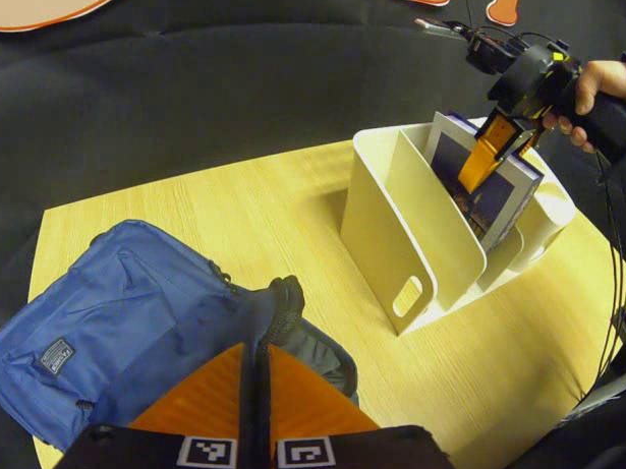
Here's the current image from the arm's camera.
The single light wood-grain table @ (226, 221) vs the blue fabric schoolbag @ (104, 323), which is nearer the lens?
The blue fabric schoolbag.
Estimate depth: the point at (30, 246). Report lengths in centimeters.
48.1 centimeters.
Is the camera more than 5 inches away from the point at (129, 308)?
Yes.
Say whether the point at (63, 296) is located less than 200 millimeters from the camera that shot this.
No.
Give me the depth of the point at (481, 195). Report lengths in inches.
14.8 inches.
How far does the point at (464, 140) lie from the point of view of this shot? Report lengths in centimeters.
36.8 centimeters.
